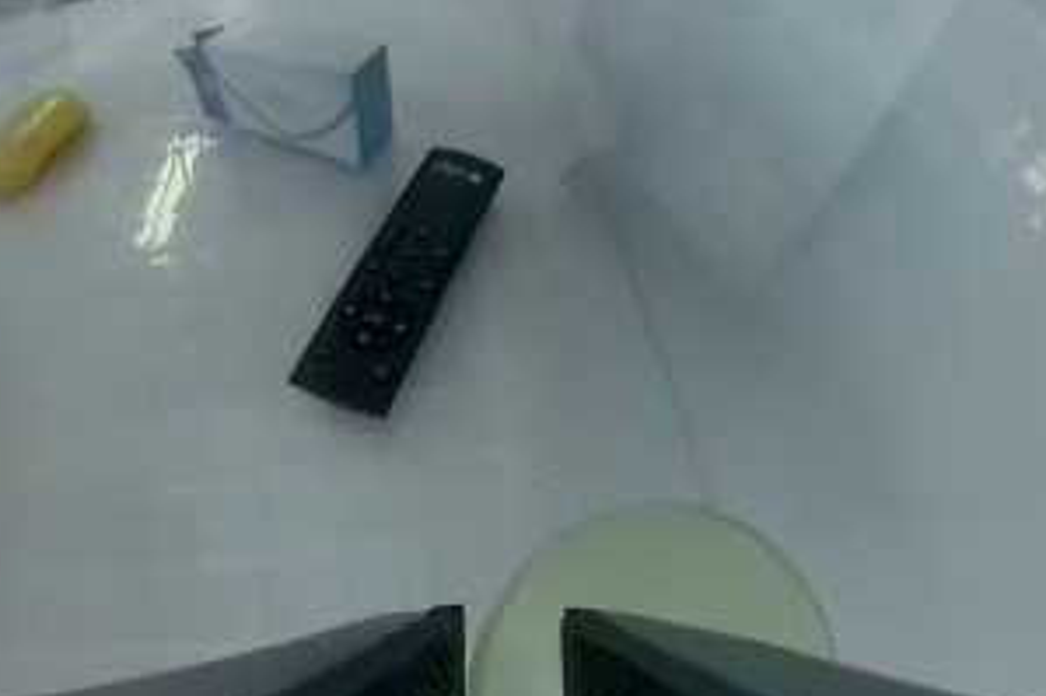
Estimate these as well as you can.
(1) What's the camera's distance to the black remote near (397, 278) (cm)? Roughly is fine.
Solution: The black remote near (397, 278) sits about 23 centimetres away.
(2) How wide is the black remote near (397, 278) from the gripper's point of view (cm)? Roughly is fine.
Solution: I'd estimate 4 centimetres.
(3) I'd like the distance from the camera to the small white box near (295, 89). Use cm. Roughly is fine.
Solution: 24 centimetres from the camera.
